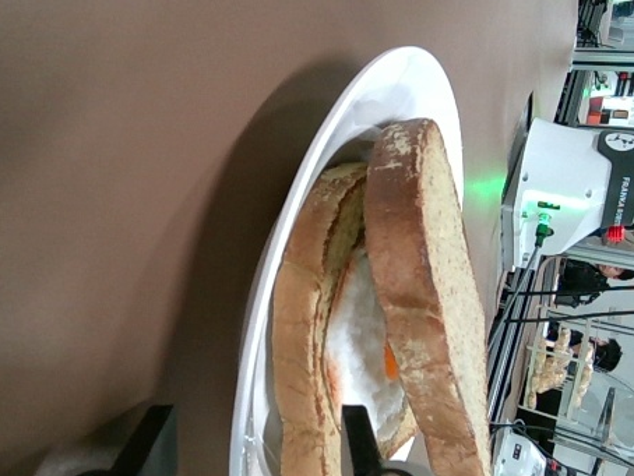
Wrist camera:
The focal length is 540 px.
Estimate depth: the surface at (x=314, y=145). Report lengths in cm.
Around 14.6 cm.

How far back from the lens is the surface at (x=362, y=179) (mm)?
Around 210 mm.

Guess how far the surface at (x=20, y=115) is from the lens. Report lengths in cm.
Around 10.4 cm.

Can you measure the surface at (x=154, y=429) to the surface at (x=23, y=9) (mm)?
Around 104 mm.

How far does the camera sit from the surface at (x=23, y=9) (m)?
Around 0.100 m.

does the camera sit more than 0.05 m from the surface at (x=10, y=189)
Yep.

